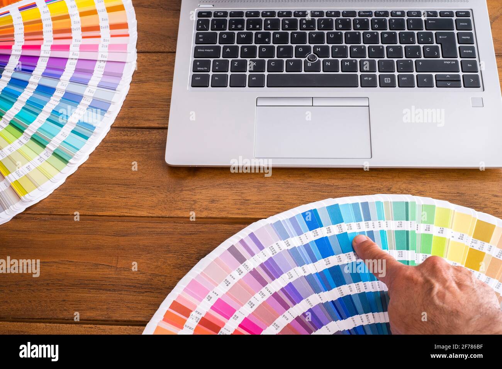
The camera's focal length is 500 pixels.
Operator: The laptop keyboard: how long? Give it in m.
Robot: 0.29
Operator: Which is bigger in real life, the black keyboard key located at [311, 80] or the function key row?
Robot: function key row
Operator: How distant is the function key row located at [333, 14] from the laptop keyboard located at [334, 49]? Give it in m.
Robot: 0.05
